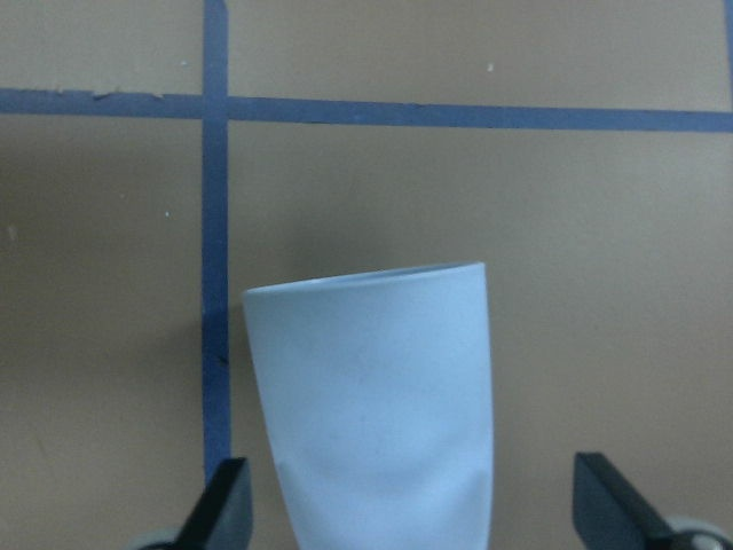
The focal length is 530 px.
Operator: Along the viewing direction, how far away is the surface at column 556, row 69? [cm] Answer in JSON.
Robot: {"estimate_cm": 23.7}
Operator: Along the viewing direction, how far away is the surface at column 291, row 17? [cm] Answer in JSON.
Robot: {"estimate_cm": 22.3}
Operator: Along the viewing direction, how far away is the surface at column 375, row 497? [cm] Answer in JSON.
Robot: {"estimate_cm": 19.2}
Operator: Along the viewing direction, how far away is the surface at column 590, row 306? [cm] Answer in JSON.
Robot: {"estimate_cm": 23.0}
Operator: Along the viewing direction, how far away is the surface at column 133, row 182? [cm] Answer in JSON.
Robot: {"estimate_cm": 20.9}
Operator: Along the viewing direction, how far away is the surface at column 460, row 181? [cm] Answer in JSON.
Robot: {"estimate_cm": 22.6}
